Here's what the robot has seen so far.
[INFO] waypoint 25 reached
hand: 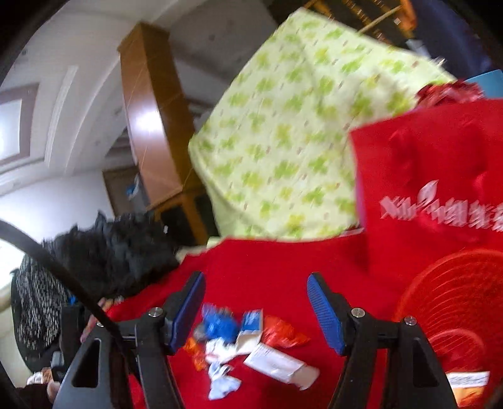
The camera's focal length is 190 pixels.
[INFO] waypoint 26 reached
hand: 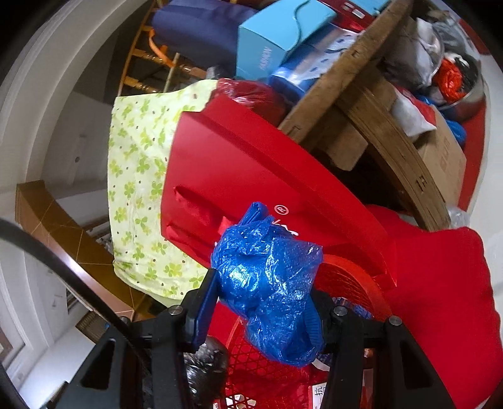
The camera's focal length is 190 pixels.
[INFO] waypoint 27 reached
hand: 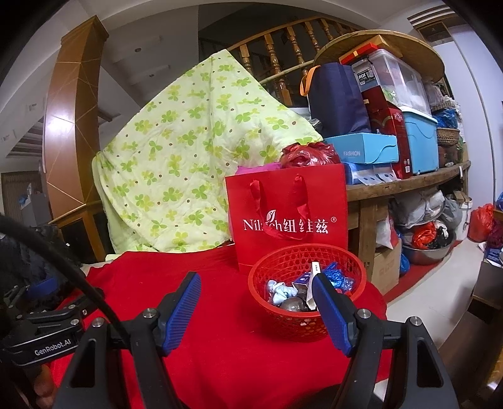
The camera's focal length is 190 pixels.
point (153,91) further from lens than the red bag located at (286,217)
yep
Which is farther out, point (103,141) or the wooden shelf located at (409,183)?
point (103,141)
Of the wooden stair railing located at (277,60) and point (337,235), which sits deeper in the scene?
the wooden stair railing located at (277,60)
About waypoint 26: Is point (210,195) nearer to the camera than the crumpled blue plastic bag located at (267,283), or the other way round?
the crumpled blue plastic bag located at (267,283)
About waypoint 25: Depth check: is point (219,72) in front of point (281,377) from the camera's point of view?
nope
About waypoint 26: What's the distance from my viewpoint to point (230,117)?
17.6 centimeters
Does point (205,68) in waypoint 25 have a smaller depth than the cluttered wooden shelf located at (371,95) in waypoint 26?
nope
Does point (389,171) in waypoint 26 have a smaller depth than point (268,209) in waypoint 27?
yep
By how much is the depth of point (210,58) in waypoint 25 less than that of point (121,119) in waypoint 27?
81.1 centimeters
